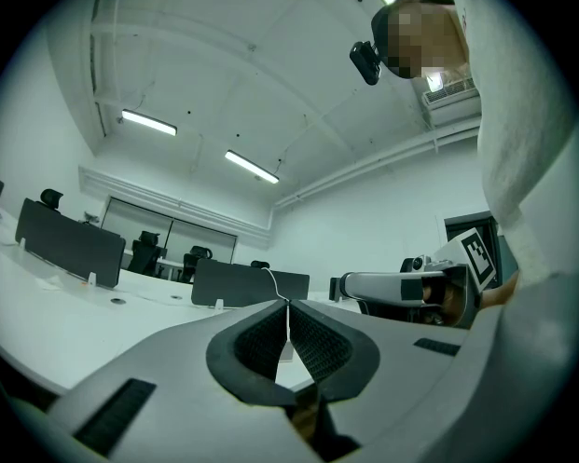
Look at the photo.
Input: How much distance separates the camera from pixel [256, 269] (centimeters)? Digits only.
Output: 80.2
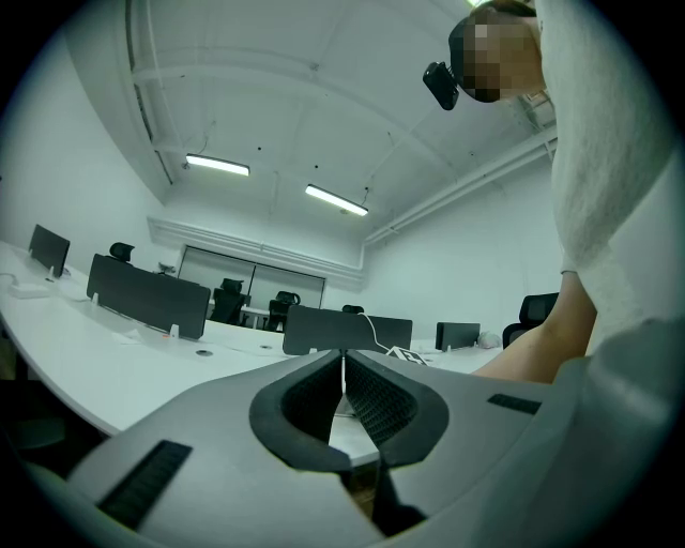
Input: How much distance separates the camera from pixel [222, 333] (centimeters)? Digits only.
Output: 80.6
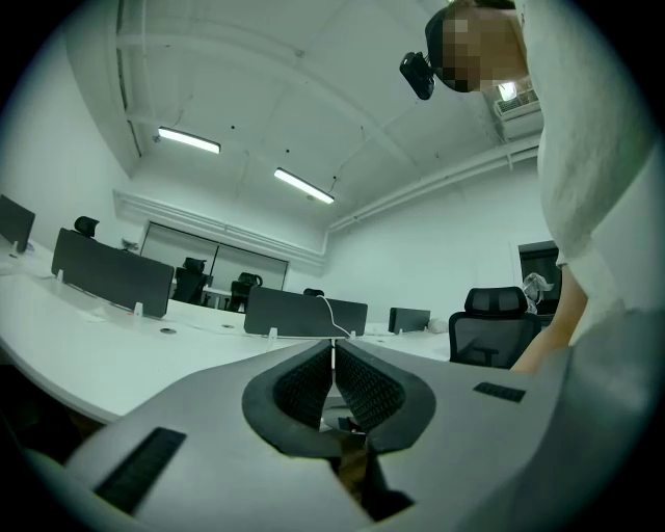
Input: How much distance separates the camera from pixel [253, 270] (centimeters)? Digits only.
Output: 355.0
